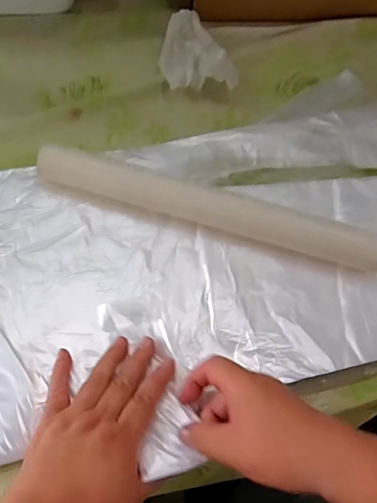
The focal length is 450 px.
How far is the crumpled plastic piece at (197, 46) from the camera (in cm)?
58.2
